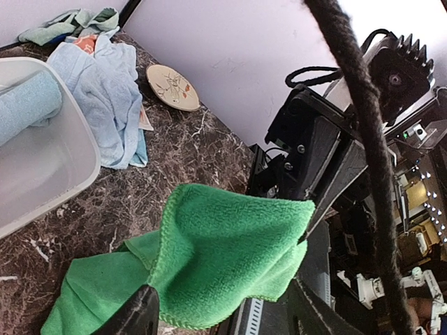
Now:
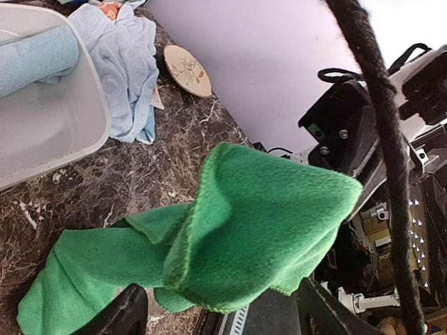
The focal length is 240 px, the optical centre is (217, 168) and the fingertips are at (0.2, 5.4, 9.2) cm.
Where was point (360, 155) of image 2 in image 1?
[313, 171]
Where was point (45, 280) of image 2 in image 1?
[62, 306]
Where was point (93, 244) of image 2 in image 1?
[99, 269]
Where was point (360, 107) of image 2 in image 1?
[312, 119]
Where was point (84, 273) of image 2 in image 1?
[95, 295]
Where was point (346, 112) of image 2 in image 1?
[302, 125]
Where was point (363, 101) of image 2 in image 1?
[316, 113]
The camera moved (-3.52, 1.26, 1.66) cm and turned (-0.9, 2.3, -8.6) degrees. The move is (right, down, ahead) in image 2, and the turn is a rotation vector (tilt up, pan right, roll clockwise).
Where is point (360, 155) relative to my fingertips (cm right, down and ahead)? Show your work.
Match in image 1: (313, 171)
Lens distortion: too large to triangulate
Depth: about 12.4 cm
Right of the camera: about 8.4 cm
Down from the camera: about -0.8 cm
Offset = (right, down, depth) - fingertips = (8.4, -0.8, 12.4) - (0.2, 5.4, 9.2) = (8.2, -6.2, 3.2) cm
Between the fingers? no
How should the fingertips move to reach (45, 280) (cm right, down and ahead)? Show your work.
Match in image 1: (62, 306)
Lens distortion: too large to triangulate
Depth: about 20.8 cm
Right of the camera: about -20.1 cm
Down from the camera: about 13.1 cm
Offset = (right, down, depth) - fingertips = (-20.1, 13.1, 20.8) - (0.2, 5.4, 9.2) = (-20.3, 7.7, 11.6) cm
Between the fingers? no
